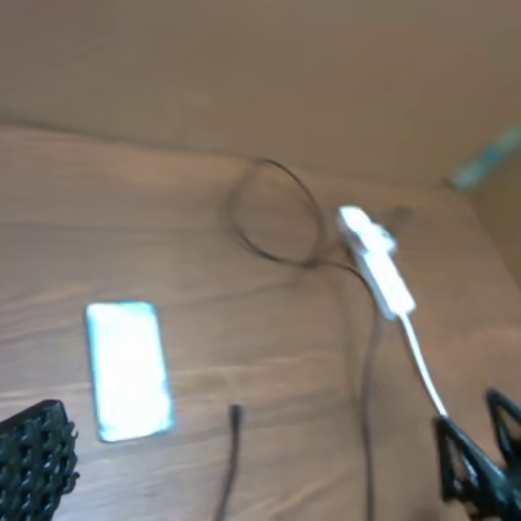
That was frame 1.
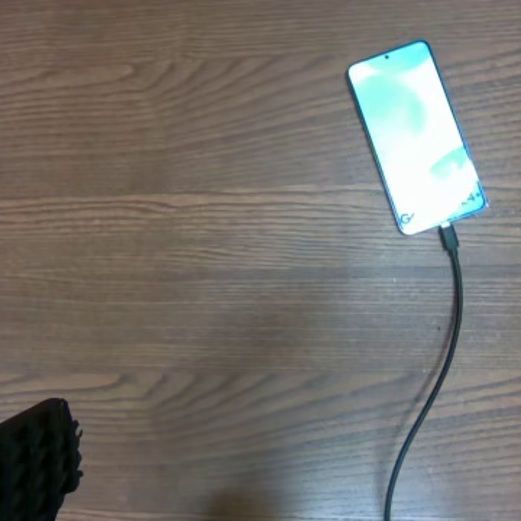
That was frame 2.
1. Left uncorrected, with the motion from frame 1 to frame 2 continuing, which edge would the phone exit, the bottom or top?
Top
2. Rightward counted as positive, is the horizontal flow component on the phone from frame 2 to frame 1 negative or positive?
Negative
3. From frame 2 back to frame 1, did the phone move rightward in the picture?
No
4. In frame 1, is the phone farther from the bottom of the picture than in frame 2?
No
